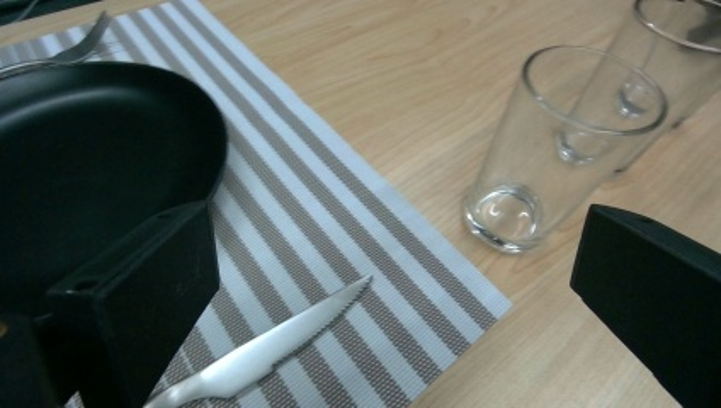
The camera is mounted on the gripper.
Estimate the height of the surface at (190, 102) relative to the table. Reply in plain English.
Its height is 0.8 inches.

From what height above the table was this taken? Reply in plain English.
It's 8.2 inches up.

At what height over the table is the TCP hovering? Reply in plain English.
The tips are 4.4 inches up.

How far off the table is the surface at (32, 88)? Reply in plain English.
It's 0.9 inches up.

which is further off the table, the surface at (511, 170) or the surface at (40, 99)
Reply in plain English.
It's the surface at (511, 170).

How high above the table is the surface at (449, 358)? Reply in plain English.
Its height is 0.0 inches.

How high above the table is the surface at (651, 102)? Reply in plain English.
Its height is 4.1 inches.

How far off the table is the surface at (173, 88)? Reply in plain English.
Its height is 0.8 inches.

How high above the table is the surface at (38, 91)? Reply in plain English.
It's 0.8 inches up.

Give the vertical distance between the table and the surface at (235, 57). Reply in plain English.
Its height is 0.0 inches.

